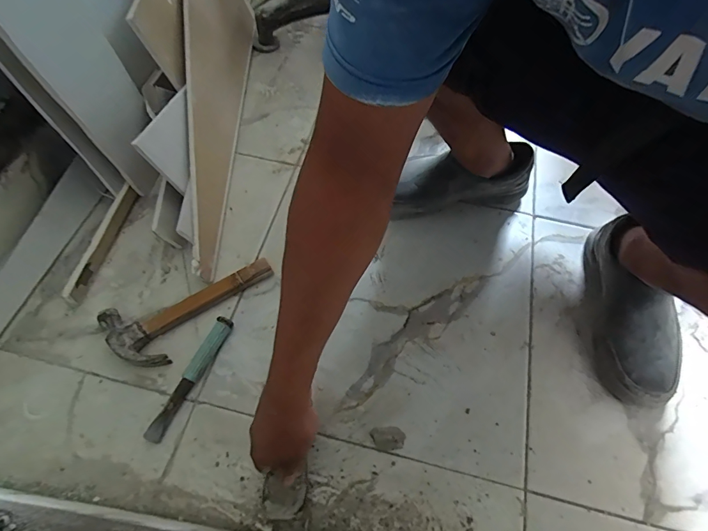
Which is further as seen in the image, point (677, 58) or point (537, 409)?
point (537, 409)

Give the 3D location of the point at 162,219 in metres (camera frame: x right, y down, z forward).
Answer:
(-0.262, -0.063, 0.546)

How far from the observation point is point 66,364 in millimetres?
511

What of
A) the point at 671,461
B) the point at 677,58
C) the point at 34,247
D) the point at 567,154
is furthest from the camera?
the point at 34,247

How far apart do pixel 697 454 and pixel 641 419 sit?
0.07m

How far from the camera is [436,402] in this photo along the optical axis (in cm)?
49.9

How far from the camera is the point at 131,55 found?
58.5cm

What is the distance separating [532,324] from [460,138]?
0.28 meters

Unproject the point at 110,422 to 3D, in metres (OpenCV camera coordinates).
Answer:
(-0.291, 0.188, 0.477)

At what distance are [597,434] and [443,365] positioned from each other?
7.88 inches

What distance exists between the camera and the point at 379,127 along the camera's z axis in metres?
0.33

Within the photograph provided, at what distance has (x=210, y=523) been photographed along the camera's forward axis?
426 millimetres

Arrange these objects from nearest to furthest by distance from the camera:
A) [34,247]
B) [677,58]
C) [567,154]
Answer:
[677,58], [567,154], [34,247]

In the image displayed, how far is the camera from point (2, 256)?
55.2 cm

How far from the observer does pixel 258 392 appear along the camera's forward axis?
1.637 feet

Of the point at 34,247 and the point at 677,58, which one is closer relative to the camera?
the point at 677,58

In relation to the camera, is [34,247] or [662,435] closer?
[662,435]

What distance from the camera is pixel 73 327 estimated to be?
0.53 meters

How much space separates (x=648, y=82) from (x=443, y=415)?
393mm

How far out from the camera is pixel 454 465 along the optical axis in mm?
468

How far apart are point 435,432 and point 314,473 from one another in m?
0.15

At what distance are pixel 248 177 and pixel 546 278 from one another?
0.50m

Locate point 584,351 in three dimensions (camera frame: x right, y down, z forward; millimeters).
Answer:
(312, 117, 540)
